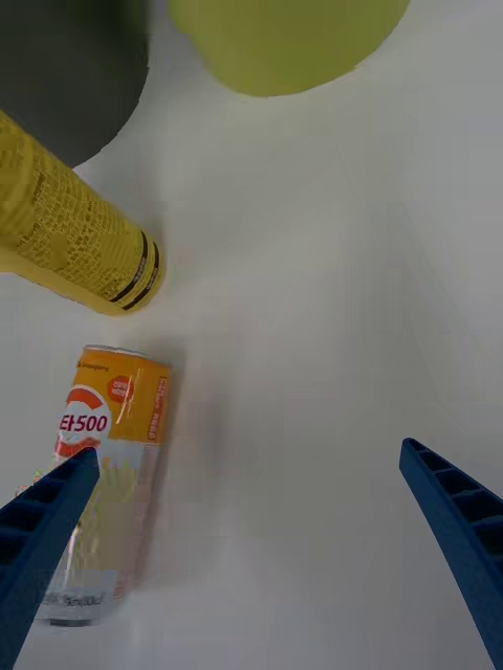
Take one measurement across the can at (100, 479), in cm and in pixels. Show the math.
Real size ≈ 13.0 cm
Edges: (69, 624), (128, 351)
Apparent size = sqrt((128 - 69)^2 + (624 - 351)^2) = 279 px
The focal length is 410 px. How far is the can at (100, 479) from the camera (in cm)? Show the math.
Distance = focal length * real size / apparent size = 410 * 13.0 / 279 = 19.1 cm
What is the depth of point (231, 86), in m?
0.30
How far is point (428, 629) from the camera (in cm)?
17.9
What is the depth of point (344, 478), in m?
0.21
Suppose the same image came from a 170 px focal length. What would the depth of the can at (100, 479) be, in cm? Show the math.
Distance = focal length * real size / apparent size = 170 * 13.0 / 279 = 7.9 cm
